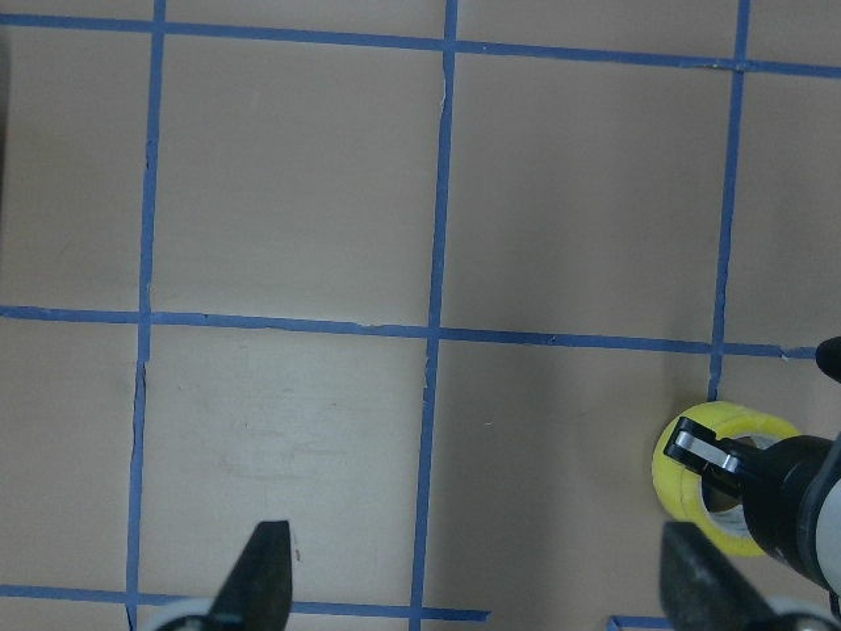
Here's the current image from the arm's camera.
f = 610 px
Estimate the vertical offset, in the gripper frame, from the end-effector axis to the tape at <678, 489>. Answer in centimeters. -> Shift 10.8 centimeters down.
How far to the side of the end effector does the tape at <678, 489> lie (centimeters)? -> Roughly 18.0 centimeters right.
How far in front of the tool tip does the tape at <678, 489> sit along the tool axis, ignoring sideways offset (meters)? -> 0.297 meters from the fingertips.
